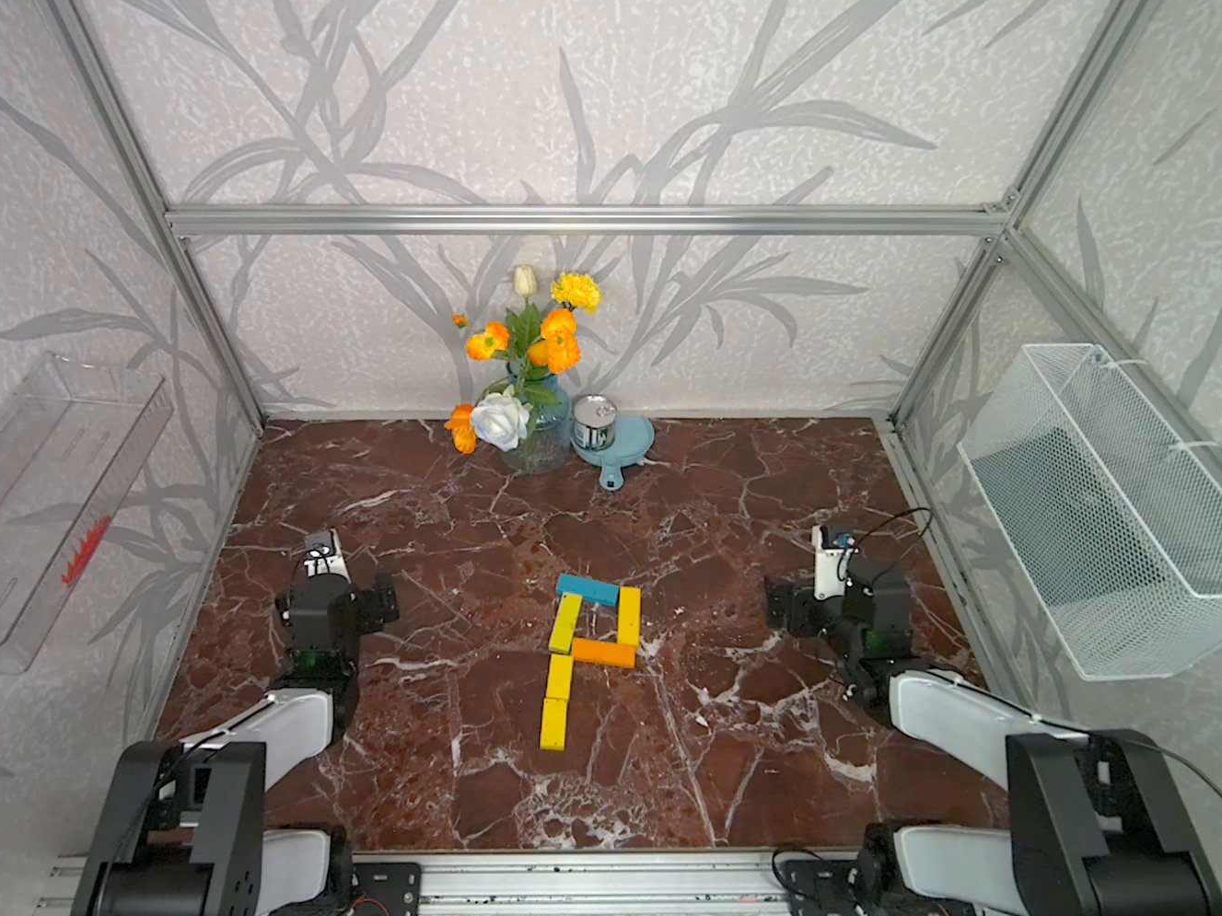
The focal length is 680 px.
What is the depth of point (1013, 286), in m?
0.994
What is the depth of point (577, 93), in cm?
86.0
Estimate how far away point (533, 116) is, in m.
0.878
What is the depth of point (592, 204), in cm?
97.1
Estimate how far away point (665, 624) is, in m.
0.973
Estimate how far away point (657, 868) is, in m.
0.783
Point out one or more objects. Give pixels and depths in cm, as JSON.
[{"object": "yellow block", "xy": [564, 624], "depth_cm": 95.9}, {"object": "yellow block", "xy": [561, 664], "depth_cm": 92.1}, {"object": "orange block", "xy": [586, 650], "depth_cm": 93.8}, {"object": "teal long block", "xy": [596, 591], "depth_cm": 99.3}, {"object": "flower bouquet in vase", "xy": [526, 414], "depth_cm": 84.9}, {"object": "aluminium front rail", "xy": [518, 905], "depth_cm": 76.2}]
